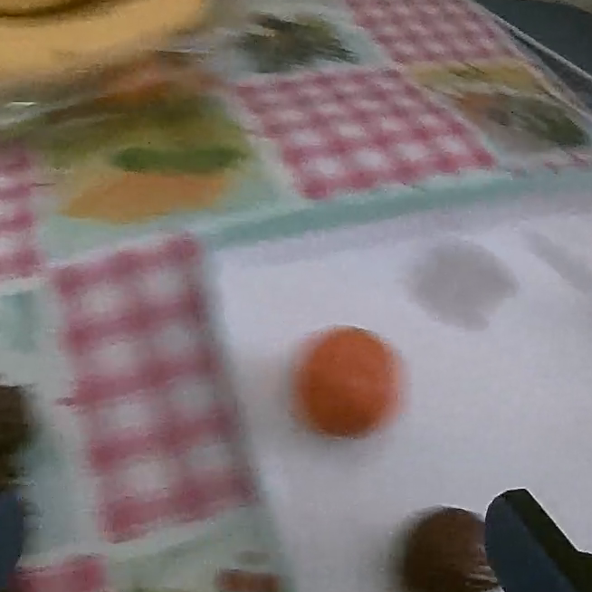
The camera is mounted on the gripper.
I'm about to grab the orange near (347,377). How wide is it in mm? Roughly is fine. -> 36mm
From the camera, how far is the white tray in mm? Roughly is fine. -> 211mm
